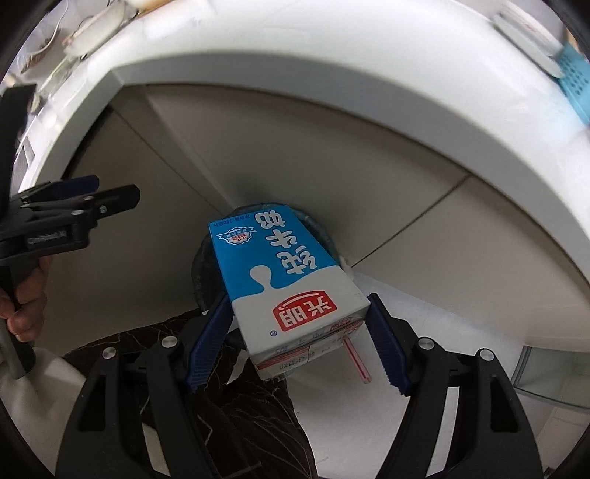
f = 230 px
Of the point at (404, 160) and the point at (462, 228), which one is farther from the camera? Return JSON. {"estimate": "point at (462, 228)"}
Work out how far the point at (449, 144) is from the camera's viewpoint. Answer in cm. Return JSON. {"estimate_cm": 10.0}
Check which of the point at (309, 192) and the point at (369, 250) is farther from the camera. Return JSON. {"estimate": "point at (369, 250)"}
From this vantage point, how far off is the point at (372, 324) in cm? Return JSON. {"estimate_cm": 10.2}
